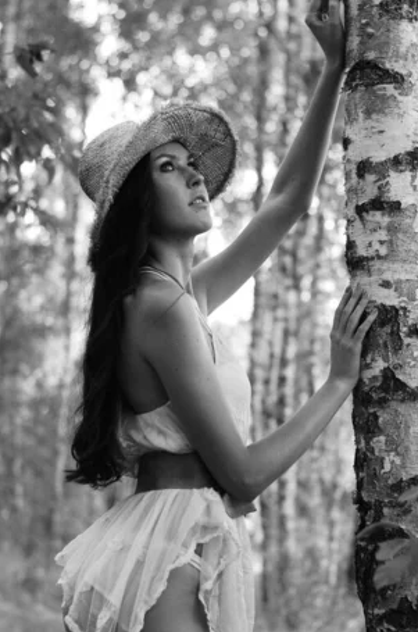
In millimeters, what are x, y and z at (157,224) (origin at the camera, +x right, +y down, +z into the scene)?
(-154, -274, 2966)

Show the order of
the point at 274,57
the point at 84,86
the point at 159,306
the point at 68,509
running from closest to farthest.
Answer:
the point at 159,306
the point at 274,57
the point at 84,86
the point at 68,509

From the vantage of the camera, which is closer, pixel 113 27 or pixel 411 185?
pixel 411 185

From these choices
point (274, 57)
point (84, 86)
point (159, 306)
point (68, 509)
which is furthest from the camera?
point (68, 509)

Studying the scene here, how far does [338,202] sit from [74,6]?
6.73 meters

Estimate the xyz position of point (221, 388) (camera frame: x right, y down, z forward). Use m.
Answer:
(0.03, 0.20, 2.67)

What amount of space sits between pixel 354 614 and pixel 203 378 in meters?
6.00

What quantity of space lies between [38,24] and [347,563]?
897 centimetres

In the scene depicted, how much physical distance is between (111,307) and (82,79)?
1357 cm

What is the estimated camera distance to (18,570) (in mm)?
14729

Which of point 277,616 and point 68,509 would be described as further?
point 68,509

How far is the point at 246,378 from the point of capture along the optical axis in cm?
289

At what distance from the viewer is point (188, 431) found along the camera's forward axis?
2.66 m

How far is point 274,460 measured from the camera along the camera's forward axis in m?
2.60

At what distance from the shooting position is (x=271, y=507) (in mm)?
10083

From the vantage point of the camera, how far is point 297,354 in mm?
12114

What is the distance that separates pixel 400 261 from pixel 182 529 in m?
0.95

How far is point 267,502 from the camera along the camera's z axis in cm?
1015

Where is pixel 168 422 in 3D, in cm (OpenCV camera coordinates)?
(-11, 30, 276)

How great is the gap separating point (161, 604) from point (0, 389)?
19164 millimetres

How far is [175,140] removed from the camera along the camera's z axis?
3046 millimetres

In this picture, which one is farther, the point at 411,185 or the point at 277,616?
the point at 277,616

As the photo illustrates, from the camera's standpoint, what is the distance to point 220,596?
2690 mm
